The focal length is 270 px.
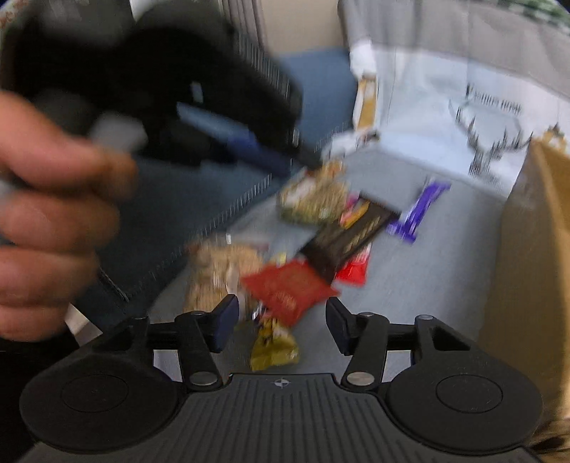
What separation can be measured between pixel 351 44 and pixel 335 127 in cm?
19.8

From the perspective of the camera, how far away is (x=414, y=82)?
0.435 m

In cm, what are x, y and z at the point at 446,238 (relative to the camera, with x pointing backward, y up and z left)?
(-28.5, 0.1, -20.2)

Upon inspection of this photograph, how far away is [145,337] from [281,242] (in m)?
0.236

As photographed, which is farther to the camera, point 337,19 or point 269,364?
point 337,19

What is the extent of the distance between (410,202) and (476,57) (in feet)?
1.237

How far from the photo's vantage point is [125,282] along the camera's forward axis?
0.223m

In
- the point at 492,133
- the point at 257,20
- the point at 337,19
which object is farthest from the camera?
the point at 257,20

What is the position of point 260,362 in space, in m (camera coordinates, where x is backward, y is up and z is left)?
(-0.202, -0.102, 0.018)

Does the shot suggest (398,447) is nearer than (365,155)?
Yes

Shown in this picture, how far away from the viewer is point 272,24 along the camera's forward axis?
0.725 metres

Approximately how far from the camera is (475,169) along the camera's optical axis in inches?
15.07

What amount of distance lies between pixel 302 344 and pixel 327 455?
0.635 feet

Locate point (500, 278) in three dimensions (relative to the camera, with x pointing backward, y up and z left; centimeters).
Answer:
(-21.0, -4.2, -23.2)

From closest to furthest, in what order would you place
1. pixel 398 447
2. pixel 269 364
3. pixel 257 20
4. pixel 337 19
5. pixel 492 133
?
pixel 398 447, pixel 269 364, pixel 492 133, pixel 337 19, pixel 257 20

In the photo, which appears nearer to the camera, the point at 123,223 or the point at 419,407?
the point at 419,407

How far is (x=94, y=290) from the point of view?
0.197m

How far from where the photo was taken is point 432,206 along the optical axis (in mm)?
325

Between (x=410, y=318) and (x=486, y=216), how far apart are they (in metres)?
0.218

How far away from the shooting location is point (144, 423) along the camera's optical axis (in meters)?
0.036

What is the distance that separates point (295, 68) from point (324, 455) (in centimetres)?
44.3

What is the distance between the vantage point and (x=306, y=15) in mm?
640

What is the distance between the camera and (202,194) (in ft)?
0.821
